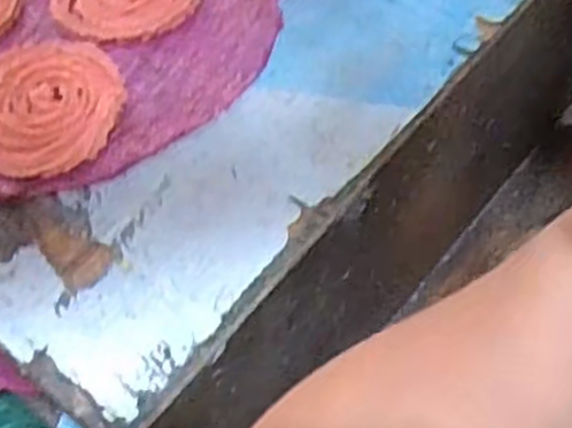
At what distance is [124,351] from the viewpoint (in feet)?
1.18

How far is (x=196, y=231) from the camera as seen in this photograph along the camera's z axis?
39.0cm

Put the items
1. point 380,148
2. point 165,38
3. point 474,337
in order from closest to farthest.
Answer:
point 474,337 < point 380,148 < point 165,38

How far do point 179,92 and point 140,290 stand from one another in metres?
0.12

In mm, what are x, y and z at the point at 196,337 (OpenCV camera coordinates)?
(-40, 56, 362)

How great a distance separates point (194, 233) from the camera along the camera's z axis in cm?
39.0

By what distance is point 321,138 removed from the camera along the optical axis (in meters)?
0.41

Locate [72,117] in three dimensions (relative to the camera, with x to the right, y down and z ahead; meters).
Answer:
(-0.110, -0.050, 0.420)

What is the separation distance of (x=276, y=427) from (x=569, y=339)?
9.8 centimetres

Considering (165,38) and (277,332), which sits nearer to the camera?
(277,332)

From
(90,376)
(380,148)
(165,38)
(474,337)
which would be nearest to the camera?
(474,337)

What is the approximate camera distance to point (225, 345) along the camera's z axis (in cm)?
36.1

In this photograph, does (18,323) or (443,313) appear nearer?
(443,313)

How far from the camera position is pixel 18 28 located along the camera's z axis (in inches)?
18.38

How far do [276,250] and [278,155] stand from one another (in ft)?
0.18

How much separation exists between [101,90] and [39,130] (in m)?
0.04

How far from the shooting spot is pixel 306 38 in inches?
17.48

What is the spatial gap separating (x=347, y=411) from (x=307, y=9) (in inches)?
11.04

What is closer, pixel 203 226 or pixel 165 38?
pixel 203 226

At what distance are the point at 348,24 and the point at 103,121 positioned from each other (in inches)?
5.69

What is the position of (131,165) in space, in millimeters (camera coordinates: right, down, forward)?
(-79, -25, 413)

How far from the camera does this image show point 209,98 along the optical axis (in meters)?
0.43

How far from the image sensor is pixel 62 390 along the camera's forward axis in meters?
0.35
